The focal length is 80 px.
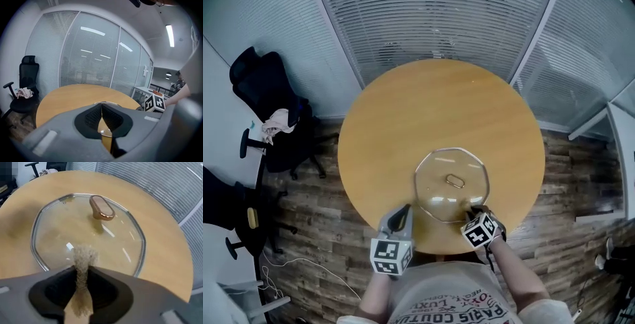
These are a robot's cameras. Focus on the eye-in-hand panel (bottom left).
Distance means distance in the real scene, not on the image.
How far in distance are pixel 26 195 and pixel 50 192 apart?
4.06 inches

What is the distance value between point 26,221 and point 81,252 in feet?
0.60

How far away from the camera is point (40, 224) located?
0.15 metres

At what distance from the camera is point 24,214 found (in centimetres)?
14.6

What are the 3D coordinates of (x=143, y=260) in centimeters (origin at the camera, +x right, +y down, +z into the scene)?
(10.9, 4.8, 20.4)

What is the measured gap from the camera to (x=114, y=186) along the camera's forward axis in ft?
1.37

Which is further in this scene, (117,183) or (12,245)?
(117,183)

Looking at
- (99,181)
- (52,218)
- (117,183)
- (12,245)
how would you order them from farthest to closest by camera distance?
(117,183) > (99,181) > (52,218) > (12,245)

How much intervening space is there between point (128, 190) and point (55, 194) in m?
0.45

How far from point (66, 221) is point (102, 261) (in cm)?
13.1

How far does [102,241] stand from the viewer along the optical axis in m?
0.19

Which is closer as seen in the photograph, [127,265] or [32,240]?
[32,240]

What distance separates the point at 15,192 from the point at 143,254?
0.54m

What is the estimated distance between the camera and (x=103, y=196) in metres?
0.30

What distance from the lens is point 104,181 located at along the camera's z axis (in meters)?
0.42

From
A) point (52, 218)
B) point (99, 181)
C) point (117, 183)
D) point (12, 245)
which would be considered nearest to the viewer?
point (12, 245)

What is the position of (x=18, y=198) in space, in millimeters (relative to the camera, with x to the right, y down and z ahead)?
(-308, -159, 160)

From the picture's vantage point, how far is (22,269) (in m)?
0.10

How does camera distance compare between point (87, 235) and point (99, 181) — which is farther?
point (99, 181)

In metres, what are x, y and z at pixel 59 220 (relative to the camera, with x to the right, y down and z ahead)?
(-0.107, -0.057, 0.177)

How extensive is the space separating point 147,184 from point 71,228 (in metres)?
0.82

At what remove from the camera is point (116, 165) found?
0.59 metres

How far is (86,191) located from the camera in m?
0.29
